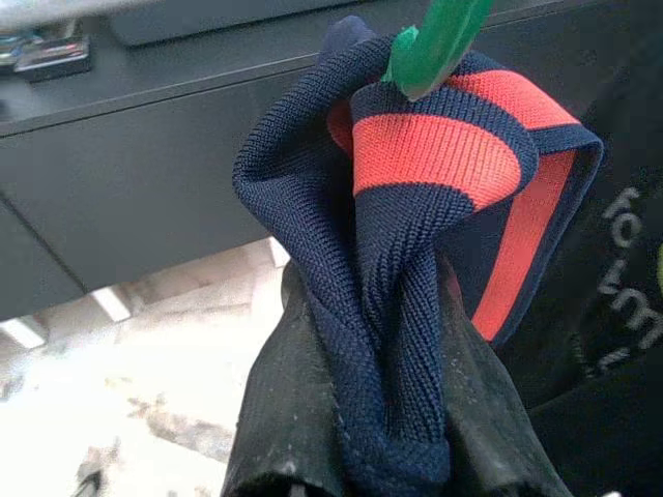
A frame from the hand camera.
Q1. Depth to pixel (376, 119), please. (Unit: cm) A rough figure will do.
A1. 7

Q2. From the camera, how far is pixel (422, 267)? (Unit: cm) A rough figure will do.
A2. 6

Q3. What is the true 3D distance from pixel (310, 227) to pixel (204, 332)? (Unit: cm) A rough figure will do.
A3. 86

